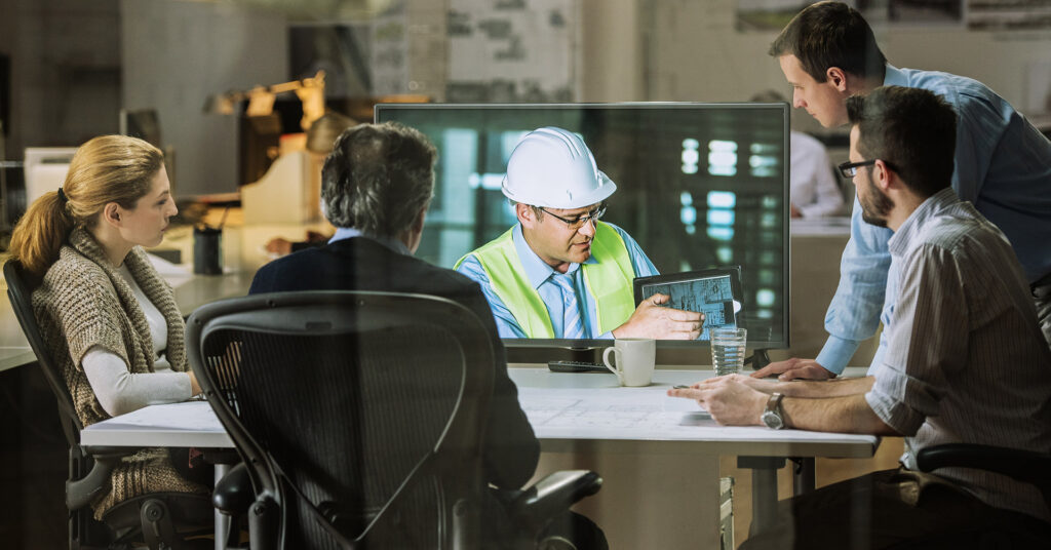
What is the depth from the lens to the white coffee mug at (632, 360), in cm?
510.9
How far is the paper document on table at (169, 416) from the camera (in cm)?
487.4
